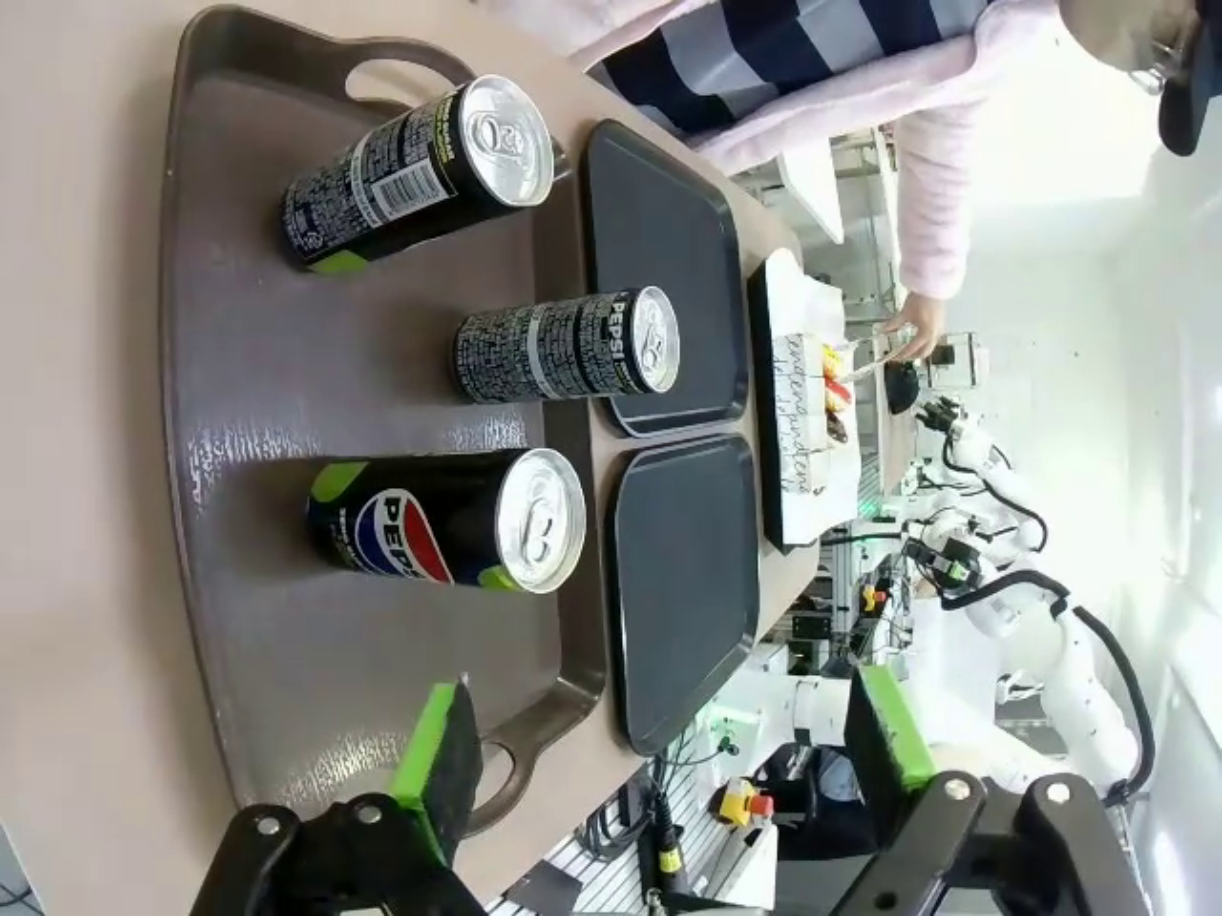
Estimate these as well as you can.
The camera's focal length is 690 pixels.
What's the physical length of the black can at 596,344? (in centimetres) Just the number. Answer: 11.8
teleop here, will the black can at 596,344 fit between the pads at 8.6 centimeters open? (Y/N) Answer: Y.
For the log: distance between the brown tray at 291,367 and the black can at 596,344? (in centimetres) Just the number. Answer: 13.8
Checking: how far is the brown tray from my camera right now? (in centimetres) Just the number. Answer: 27.2
